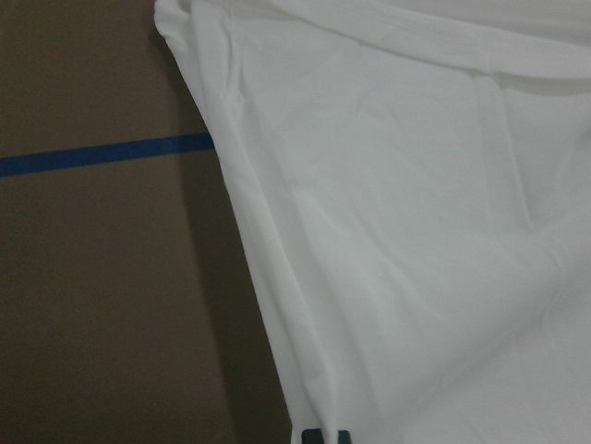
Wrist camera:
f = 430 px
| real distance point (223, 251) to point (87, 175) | 3 inches |
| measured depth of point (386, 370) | 8 inches |
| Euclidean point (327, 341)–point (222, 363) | 2 inches |
